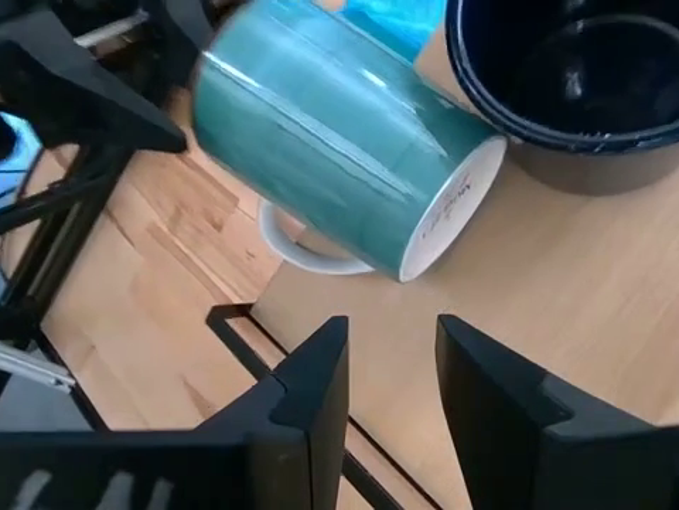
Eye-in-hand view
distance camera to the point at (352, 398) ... 10in
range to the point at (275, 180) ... 7in
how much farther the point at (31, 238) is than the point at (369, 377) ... 15in
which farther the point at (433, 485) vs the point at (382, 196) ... the point at (433, 485)
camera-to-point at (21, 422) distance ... 25in
